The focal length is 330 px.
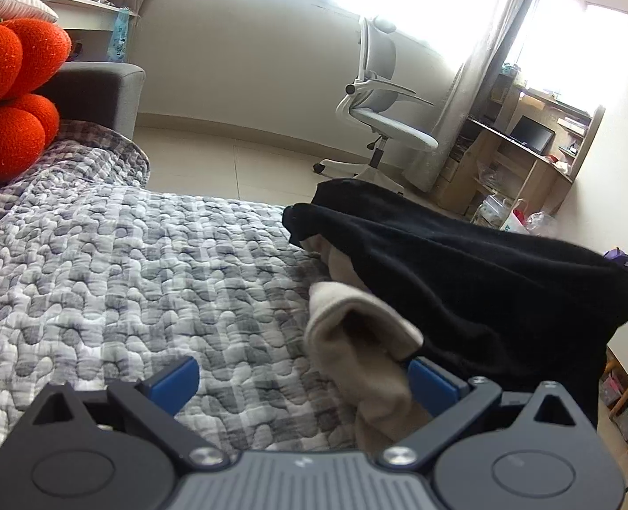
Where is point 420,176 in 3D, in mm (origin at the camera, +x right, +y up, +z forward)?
(779, 581, 2290)

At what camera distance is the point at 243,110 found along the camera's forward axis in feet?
6.388

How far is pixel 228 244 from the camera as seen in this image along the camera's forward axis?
331mm

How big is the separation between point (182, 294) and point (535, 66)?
9.462ft

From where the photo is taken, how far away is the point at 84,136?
47.3 cm

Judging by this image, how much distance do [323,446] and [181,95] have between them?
82.98 inches

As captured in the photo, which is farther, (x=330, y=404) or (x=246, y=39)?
(x=246, y=39)

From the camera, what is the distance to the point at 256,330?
0.805ft

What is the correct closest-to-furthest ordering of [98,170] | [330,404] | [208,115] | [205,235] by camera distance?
1. [330,404]
2. [205,235]
3. [98,170]
4. [208,115]

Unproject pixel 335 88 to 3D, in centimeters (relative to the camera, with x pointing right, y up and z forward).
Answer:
(14.7, 111.4, 200.6)

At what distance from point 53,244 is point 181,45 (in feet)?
6.317

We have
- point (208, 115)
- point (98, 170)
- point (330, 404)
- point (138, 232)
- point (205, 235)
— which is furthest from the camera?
point (208, 115)

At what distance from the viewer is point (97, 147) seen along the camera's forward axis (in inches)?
19.16

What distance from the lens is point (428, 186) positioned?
2.308 metres

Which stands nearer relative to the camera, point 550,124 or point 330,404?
point 330,404

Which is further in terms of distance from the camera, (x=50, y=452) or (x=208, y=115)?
(x=208, y=115)

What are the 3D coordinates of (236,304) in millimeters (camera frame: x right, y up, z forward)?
(-64, -40, 264)

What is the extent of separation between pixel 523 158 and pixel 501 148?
10.96 inches

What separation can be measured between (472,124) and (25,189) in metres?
2.495

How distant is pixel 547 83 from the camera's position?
1742 millimetres

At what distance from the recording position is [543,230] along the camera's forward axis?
1.456 m

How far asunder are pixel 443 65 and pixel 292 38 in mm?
1110

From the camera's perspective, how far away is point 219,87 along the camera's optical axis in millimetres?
1814
